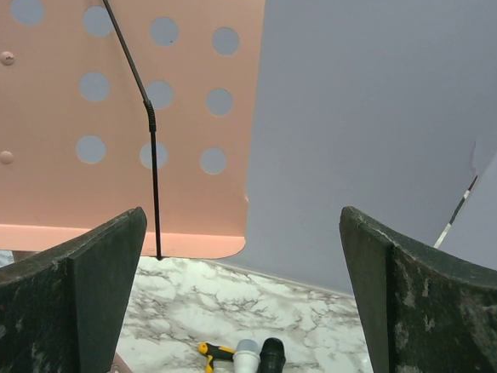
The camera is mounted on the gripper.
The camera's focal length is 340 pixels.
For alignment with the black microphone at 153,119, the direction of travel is left.
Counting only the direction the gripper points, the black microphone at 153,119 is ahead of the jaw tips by 9.2 centimetres.
